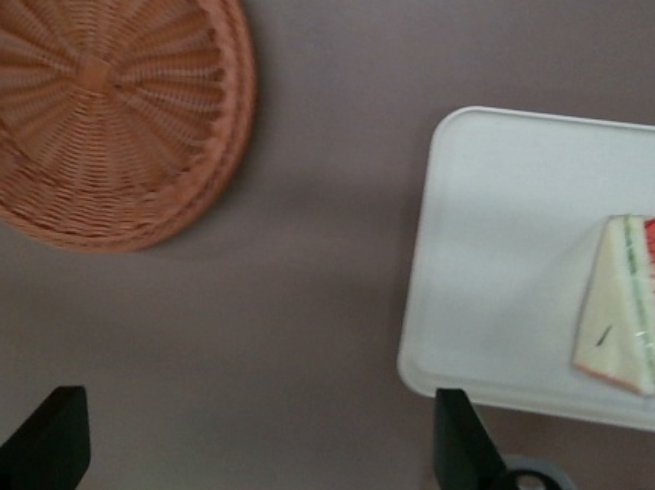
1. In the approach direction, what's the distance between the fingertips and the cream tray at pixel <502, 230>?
33.8cm
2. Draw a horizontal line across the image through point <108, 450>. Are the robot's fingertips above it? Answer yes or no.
yes
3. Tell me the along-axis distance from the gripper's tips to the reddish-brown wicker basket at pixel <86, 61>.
36.8cm
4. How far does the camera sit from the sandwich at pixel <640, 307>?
44.0cm
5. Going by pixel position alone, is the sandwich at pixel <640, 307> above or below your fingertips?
above
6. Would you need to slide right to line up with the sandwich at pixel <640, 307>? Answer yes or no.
yes
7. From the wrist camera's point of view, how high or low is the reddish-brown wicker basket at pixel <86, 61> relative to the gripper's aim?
11.9cm up
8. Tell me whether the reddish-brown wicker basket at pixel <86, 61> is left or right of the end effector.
left
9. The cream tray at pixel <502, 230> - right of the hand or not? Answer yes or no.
yes
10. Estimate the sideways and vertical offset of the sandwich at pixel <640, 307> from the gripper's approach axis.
26.3cm right, 7.0cm down
